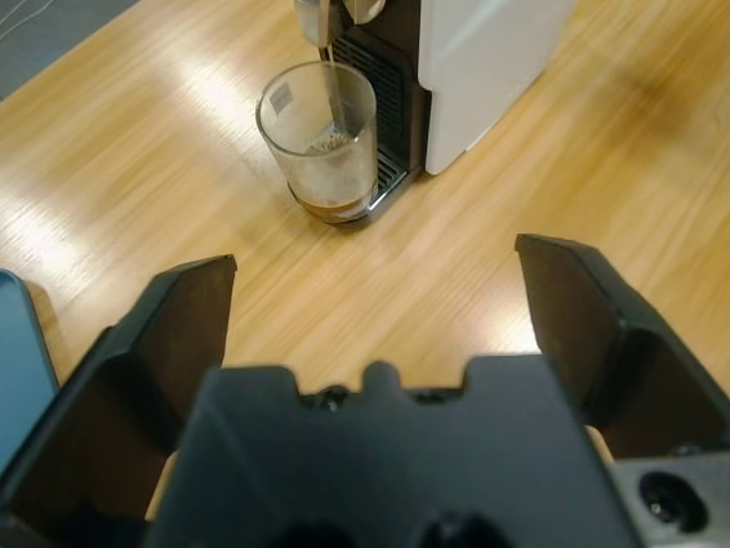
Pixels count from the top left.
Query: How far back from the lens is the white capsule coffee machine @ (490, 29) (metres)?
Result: 0.235
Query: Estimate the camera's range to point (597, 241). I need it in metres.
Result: 0.298
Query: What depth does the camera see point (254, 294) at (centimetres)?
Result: 30.5
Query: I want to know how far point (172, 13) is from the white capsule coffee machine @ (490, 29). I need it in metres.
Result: 0.382
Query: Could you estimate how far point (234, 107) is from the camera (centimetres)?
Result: 37.7
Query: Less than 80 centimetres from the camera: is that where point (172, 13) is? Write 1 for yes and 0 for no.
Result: 1
